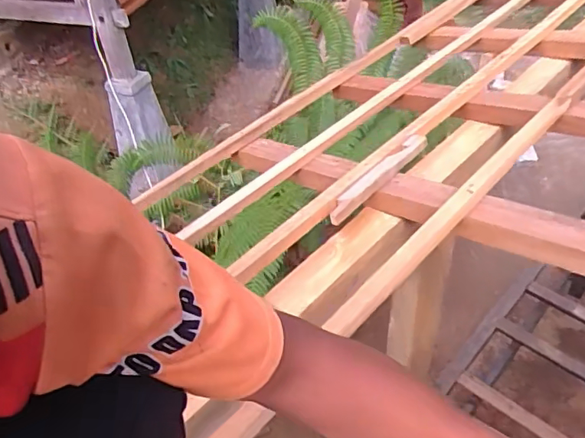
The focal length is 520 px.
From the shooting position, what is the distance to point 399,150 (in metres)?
0.961

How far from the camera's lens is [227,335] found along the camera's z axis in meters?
0.333

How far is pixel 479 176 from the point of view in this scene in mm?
835

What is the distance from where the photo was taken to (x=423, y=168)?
1.053m

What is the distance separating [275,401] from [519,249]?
1.653ft

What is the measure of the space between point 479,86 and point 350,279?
1.812ft

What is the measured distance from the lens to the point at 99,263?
0.253 m

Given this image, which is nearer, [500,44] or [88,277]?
[88,277]

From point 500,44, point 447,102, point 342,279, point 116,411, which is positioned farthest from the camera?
point 500,44

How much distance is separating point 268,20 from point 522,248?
189.7 centimetres

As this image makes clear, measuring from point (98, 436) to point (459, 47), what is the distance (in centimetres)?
127.0

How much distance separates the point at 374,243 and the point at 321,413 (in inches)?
19.83

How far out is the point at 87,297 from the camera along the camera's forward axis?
0.245m

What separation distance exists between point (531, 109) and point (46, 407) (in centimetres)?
105.2

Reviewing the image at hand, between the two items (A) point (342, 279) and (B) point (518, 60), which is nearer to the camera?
(A) point (342, 279)

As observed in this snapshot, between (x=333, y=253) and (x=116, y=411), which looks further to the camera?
(x=333, y=253)

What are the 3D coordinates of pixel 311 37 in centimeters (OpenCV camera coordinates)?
(8.9, -86.5, 247.3)

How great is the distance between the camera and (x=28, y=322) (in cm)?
22.2

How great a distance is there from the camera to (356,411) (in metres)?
0.415

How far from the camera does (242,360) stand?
0.345 meters

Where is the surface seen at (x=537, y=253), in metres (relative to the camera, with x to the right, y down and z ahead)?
(0.352, 0.050, 0.745)

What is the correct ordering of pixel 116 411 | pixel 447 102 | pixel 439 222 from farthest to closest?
pixel 447 102 > pixel 439 222 > pixel 116 411

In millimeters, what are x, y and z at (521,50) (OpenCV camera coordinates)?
(546, -402, 1237)
